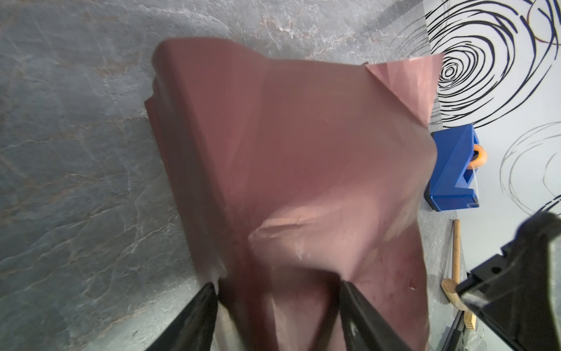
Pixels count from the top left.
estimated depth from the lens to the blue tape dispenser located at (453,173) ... 14.4 inches
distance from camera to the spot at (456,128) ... 15.5 inches
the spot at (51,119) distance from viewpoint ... 3.8 inches
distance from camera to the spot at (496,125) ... 18.6 inches
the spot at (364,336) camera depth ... 2.7 inches
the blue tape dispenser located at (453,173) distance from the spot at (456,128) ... 3.8 inches
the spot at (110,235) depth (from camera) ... 4.1 inches
